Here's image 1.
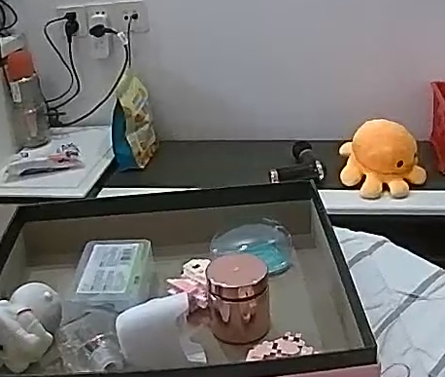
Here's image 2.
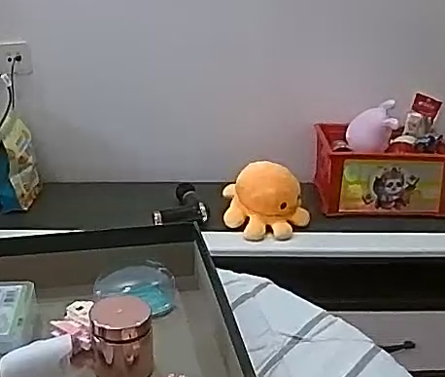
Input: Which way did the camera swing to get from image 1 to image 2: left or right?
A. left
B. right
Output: B.
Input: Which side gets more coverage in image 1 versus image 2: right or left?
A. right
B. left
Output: B.
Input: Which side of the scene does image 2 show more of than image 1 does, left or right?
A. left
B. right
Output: B.
